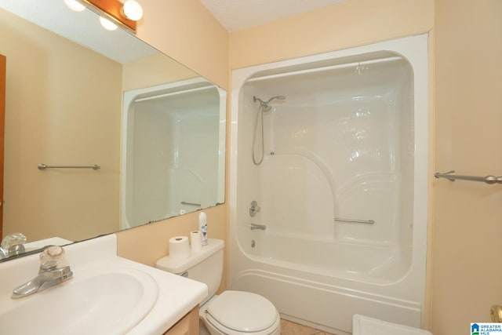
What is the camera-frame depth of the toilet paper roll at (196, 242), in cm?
121.7
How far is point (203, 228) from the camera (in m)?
1.290
